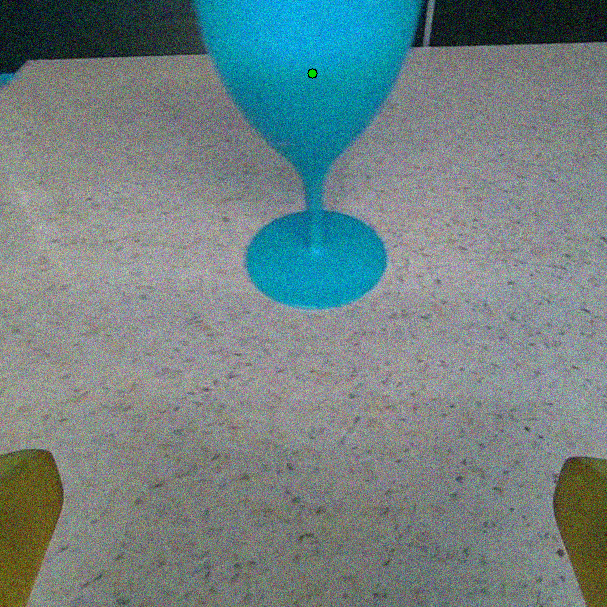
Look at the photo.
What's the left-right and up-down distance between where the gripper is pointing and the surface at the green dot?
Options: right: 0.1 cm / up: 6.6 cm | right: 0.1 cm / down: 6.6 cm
right: 0.1 cm / up: 6.6 cm
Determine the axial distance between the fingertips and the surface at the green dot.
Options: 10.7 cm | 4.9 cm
10.7 cm
